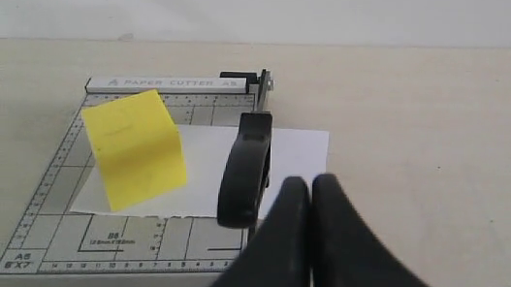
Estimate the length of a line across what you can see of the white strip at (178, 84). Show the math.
Actual size ≈ 16.6 cm
Edge pixels: (87, 84), (245, 85)
Size in the image = √((245 − 87)² + (85 − 84)²) = 158 px
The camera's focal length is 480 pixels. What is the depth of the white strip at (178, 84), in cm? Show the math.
Depth = focal length × actual size / size in the image = 480 × 16.6 / 158 = 50.4 cm
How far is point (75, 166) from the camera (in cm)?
41.9
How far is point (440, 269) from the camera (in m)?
0.39
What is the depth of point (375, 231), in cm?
42.1
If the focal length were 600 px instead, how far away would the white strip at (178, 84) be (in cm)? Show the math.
Depth = focal length × actual size / size in the image = 600 × 16.6 / 158 = 63.0 cm
